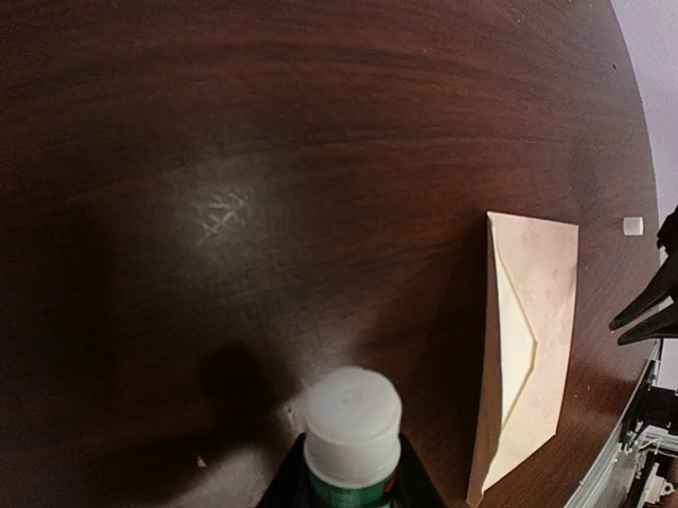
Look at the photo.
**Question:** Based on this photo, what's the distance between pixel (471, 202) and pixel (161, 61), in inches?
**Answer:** Looks like 5.3 in.

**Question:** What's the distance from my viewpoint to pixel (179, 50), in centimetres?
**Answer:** Approximately 8.5 cm.

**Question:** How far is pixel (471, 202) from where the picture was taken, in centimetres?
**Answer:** Close to 15.4 cm.

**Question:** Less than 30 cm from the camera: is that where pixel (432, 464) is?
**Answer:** Yes

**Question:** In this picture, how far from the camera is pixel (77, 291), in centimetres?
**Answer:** Its depth is about 7.4 cm.

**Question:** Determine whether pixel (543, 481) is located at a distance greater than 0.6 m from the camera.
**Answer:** No

